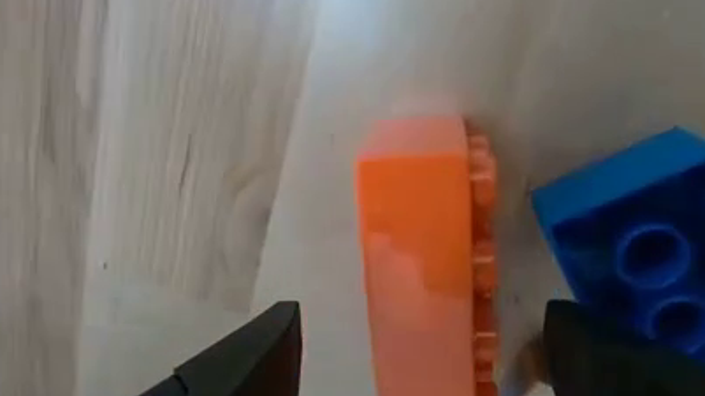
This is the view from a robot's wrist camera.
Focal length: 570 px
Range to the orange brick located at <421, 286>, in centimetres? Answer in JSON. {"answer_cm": 10.0}
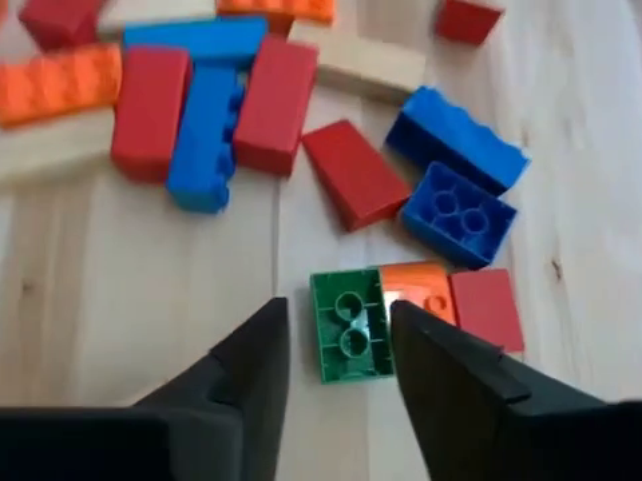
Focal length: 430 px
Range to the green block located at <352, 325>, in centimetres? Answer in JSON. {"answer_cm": 19.1}
